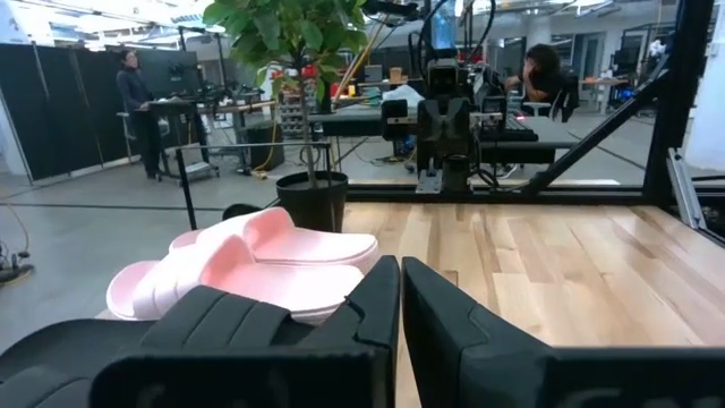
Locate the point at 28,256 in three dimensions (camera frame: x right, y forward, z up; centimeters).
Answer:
(-223.9, 241.3, -32.7)

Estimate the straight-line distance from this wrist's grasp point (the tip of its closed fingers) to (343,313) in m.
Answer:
0.042

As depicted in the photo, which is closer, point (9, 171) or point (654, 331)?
point (654, 331)

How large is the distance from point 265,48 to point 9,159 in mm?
4808

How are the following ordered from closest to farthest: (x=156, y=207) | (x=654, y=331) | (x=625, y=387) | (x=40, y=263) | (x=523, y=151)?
1. (x=625, y=387)
2. (x=654, y=331)
3. (x=523, y=151)
4. (x=40, y=263)
5. (x=156, y=207)

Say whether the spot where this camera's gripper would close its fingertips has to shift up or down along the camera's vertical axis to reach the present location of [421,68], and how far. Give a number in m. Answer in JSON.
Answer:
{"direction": "up", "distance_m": 0.232}

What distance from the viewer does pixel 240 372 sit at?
0.035 metres

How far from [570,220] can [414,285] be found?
65.2 centimetres

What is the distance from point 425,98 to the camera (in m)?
0.549

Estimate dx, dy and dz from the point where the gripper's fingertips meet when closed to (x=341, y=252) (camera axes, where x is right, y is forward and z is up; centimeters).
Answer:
(-3.5, 26.5, -2.6)

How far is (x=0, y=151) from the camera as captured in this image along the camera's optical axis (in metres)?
3.711

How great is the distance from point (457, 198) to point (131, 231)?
111.20 inches

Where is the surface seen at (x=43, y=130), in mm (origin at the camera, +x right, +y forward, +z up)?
(-3360, 3785, 798)

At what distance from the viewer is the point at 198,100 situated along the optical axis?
390.8 centimetres

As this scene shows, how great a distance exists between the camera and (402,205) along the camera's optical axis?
0.753m

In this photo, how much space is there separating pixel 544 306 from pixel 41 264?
3.023 metres

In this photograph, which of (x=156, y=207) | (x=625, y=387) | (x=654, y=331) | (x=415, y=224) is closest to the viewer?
(x=625, y=387)

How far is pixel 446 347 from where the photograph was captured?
0.063 metres

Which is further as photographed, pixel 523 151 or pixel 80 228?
pixel 80 228

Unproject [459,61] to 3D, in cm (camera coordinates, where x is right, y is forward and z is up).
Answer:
(13.6, 53.3, 21.2)

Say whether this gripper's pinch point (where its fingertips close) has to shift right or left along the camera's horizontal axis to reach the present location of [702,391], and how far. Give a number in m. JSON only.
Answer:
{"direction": "right", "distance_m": 0.023}

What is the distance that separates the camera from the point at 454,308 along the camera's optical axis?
0.071 m

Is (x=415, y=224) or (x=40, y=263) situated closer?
(x=415, y=224)

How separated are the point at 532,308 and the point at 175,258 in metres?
0.381

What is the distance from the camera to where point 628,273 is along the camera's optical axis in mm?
469

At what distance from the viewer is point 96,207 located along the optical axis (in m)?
3.325

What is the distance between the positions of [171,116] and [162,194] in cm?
90.2
